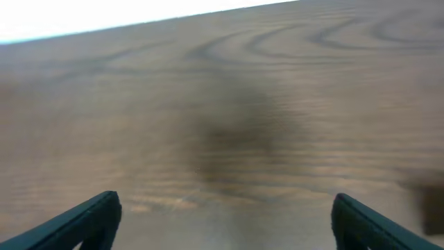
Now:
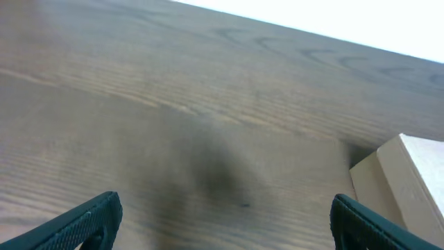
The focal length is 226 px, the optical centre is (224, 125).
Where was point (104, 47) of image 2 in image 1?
[69, 137]
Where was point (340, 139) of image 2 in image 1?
[400, 182]
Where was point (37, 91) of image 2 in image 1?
[15, 234]
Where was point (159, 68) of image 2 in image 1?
[138, 145]
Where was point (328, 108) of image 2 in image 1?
[372, 131]
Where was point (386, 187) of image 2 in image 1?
out of view
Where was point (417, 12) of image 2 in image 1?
out of view
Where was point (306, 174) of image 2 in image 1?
out of view
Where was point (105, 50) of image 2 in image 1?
[71, 141]
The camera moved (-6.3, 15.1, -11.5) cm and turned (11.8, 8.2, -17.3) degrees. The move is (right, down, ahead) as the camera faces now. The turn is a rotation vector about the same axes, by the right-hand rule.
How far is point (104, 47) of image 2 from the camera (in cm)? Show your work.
In image 1: (69, 137)
Lens distortion: small
With the camera's turn undone = (69, 137) rotated by (-11.8, -8.2, 17.3) degrees = (11, 129)
Disparity in x = 11 - 104 = -93 px
Pixels from centre = 11 - 224 = -213 px
Depth = (focal length * move right - pixels from centre * move ahead) / disparity = (226 * (-6.3) - (-213) * (-11.5)) / (-93) = (-1423.8 - 2449.5) / (-93) = -3873.3 / (-93) = 41.6 cm
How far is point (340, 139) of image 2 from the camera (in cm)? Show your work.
In image 1: (400, 182)
Lens distortion: small
With the camera's turn undone = (400, 182) rotated by (-11.8, -8.2, 17.3) degrees = (336, 273)
Disparity in y = 273 - 139 = 134 px
Pixels from centre = 273 - 125 = 148 px
Depth = (focal length * move down - pixels from centre * move ahead) / disparity = (226 * 15.1 - 148 * (-11.5)) / 134 = (3412.6 - (-1702)) / 134 = 5114.6 / 134 = 38.2 cm
